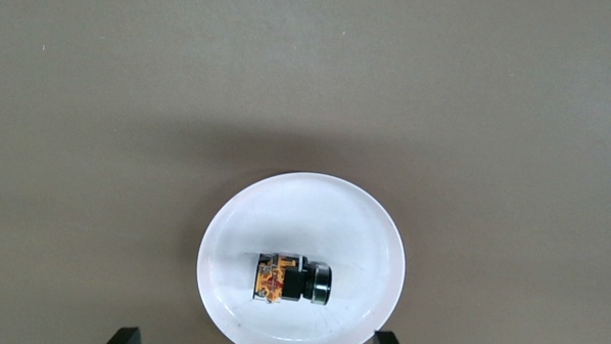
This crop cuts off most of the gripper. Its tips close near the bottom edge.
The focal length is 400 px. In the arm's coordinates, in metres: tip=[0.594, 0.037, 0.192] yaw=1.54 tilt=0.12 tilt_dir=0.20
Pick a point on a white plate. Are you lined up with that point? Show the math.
White plate: pixel (319, 217)
Going straight down, the gripper lands at: (266, 213)
Gap right in the image ≈ 0.047 m
Gap up in the image ≈ -0.006 m
Image right, in the arm's axes = (cos(yaw), sin(yaw)) = (cos(1.54), sin(1.54)) = (0.031, 1.000)
Image up, in the arm's axes = (-sin(yaw), cos(yaw)) = (-1.000, 0.031)
Move = gap right * image right + gap up * image up = 0.047 * (0.031, 1.000) + (-0.006) * (-1.000, 0.031) = (0.007, 0.047) m
Target = tip + move = (0.594, 0.037) + (0.007, 0.047) = (0.601, 0.084) m
Distance to move = sqrt(0.007^2 + 0.047^2) = 0.048 m
Lined up (within 0.02 m)? 0.048 >= 0.02, so no
